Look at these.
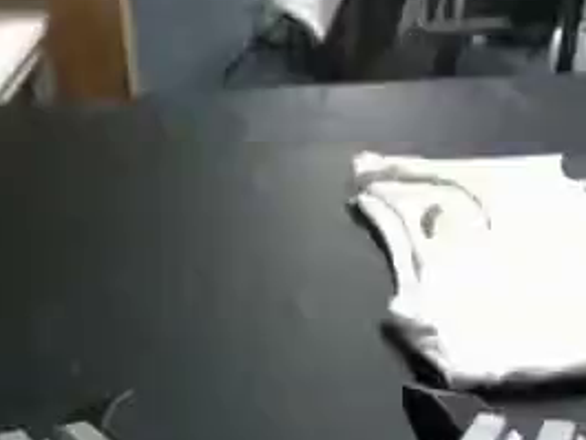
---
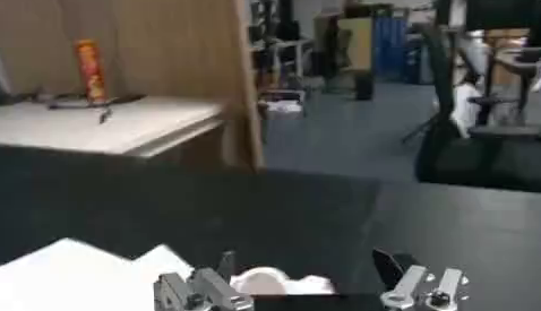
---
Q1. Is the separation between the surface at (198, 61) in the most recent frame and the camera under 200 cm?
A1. Yes.

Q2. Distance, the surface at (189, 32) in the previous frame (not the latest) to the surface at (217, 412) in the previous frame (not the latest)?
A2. 431.2 cm.

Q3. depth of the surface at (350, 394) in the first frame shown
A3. 34.0 cm.

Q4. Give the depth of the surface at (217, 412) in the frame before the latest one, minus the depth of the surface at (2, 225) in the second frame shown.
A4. -12.3 cm.

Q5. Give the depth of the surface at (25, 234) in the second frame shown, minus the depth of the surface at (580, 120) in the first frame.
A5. -21.7 cm.

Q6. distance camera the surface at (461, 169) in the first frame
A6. 54.8 cm.

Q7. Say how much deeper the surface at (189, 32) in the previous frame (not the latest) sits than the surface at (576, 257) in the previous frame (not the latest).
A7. 398.1 cm.

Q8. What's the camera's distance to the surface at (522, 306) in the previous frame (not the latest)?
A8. 39.3 cm.

